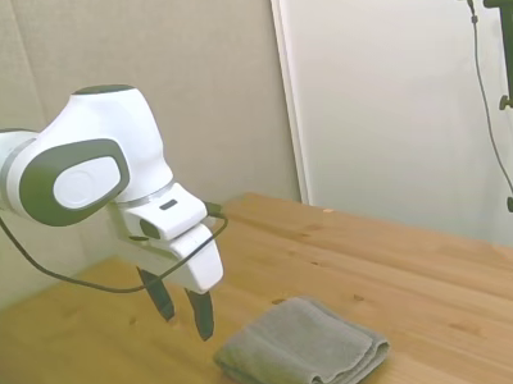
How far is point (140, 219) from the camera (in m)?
0.59
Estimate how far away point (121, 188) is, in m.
0.55
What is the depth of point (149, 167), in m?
0.59
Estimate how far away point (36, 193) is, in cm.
49.4
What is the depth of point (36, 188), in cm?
49.4
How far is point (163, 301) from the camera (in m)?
0.71
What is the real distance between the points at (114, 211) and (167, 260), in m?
0.09
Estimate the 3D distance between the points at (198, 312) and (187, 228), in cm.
13.2
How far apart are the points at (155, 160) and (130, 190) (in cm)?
4.4
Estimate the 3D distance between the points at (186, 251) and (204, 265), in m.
0.03
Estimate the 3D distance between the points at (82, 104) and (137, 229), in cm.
15.9
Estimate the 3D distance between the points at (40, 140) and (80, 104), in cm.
5.5
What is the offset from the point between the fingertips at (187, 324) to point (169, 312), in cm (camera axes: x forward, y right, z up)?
2.3, -3.2, 0.8
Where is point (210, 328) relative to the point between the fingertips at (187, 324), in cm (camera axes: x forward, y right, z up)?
-3.0, 3.9, 0.6
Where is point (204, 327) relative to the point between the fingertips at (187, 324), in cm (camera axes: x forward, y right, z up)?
-4.1, 3.3, 1.2
